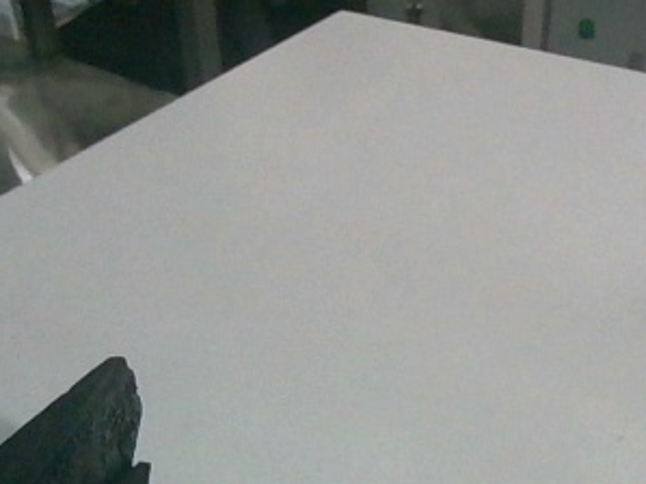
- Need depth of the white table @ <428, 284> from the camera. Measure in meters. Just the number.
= 0.525
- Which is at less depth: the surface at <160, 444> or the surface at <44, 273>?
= surface at <160, 444>
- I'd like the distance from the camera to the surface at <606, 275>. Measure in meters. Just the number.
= 0.519
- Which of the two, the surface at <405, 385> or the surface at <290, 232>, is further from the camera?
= surface at <290, 232>
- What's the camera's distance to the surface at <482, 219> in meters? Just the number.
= 0.577
